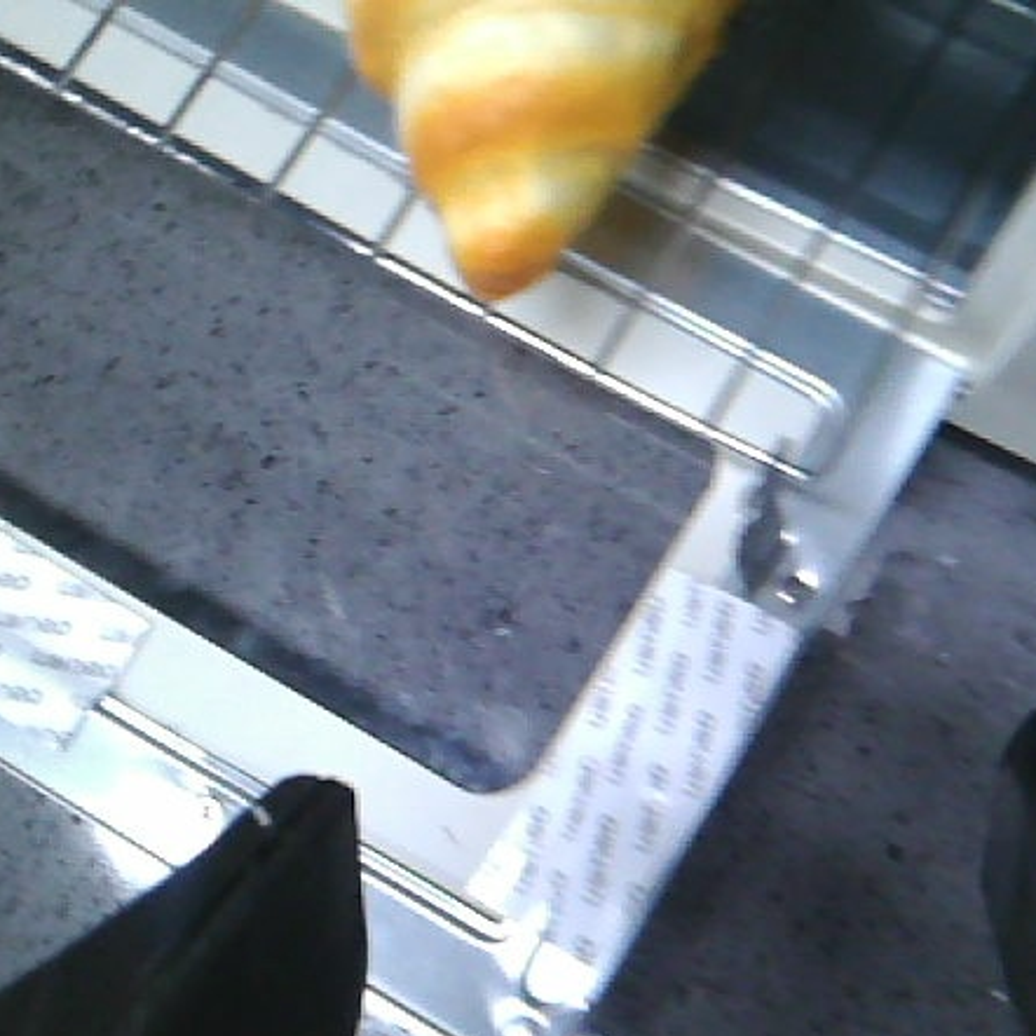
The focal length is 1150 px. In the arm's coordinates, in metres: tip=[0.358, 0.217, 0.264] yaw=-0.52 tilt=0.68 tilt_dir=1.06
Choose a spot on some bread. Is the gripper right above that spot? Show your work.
Bread: pixel (530, 99)
Going straight down, the gripper lands at: (676, 883)
Error right in the picture ≈ -0.019 m
Error up in the picture ≈ 0.112 m
Picture right, in the arm's axes = (cos(yaw), sin(yaw)) = (cos(-0.52), sin(-0.52)) = (0.868, -0.497)
Picture up, in the arm's axes = (-sin(yaw), cos(yaw)) = (0.497, 0.868)
Move = error right * picture right + error up * picture up = -0.019 * (0.868, -0.497) + 0.112 * (0.497, 0.868) = (0.039, 0.107) m
Target = tip + move = (0.358, 0.217) + (0.039, 0.107) = (0.397, 0.324) m
Length of the move = sqrt(0.039^2 + 0.107^2) = 0.114 m
Lined up (within 0.02 m)? 0.114 >= 0.02, so no
